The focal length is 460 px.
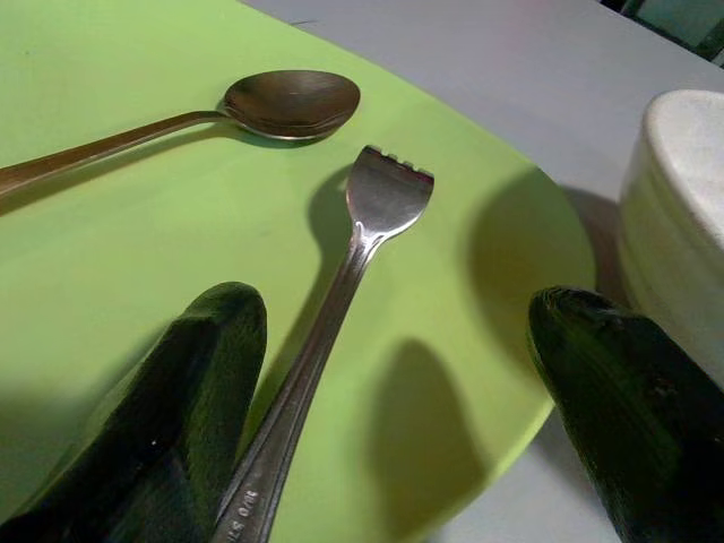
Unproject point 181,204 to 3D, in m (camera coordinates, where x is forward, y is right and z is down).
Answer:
(0.132, -0.051, -0.017)

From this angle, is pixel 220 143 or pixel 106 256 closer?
pixel 106 256

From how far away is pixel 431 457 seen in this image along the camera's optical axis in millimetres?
99

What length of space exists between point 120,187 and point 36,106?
38 millimetres

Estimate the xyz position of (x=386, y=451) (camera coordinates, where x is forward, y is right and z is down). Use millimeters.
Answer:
(98, 6, 40)

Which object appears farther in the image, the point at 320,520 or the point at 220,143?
the point at 220,143

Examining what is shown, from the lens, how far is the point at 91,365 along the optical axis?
3.82 inches

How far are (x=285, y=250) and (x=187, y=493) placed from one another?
2.97 inches

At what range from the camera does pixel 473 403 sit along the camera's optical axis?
0.358 ft

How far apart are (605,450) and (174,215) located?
0.115 metres

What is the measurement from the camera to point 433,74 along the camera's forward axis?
223mm

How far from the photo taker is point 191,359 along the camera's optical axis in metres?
0.069

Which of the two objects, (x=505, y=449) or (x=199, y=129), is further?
(x=199, y=129)

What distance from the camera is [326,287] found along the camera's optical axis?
12.4 cm

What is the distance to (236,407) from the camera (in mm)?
83

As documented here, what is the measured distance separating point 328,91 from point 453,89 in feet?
0.236

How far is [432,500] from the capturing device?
0.305 ft
